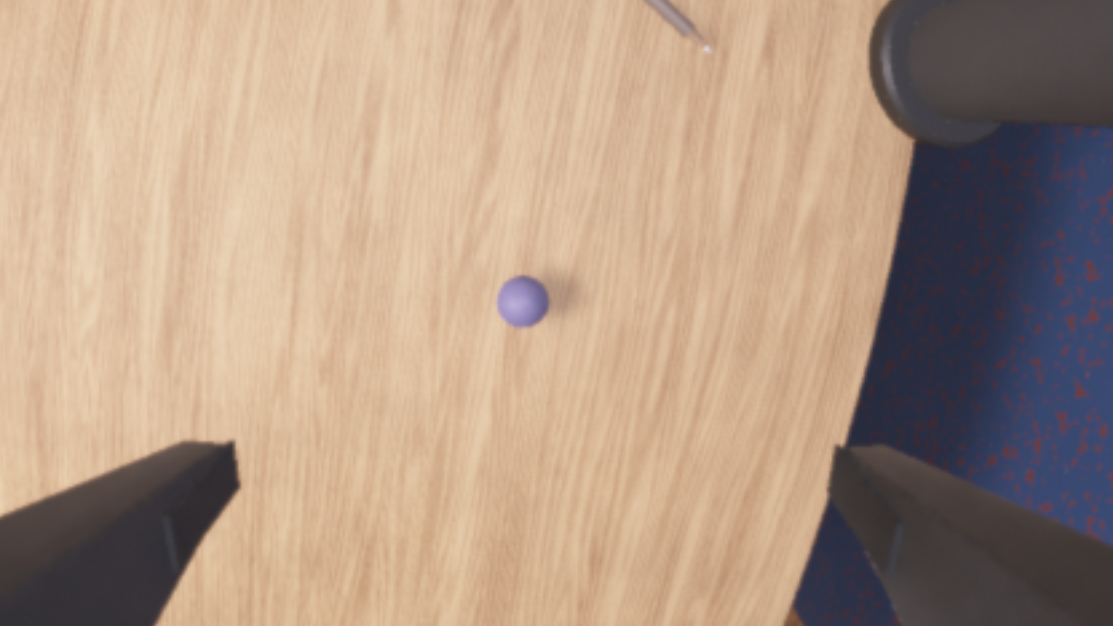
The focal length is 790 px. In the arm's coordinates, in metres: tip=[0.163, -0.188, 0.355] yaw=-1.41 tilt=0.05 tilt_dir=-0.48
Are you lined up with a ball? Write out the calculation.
Ball: at (523, 300)
Going straight down, the gripper lands at: (519, 233)
Gap right in the picture: about 0.001 m
Gap up in the picture: about -0.029 m
Picture right, in the arm's axes = (cos(yaw), sin(yaw)) = (cos(-1.41), sin(-1.41)) = (0.160, -0.987)
Picture up, in the arm's axes = (-sin(yaw), cos(yaw)) = (0.987, 0.160)
Move = gap right * picture right + gap up * picture up = 0.001 * (0.160, -0.987) + (-0.029) * (0.987, 0.160) = (-0.028, -0.006) m
Goal = tip + move = (0.163, -0.188) + (-0.028, -0.006) = (0.135, -0.194) m
Length of the move = sqrt((-0.028)^2 + (-0.006)^2) = 0.029 m
Lined up (within 0.02 m)? 0.029 >= 0.02, so no
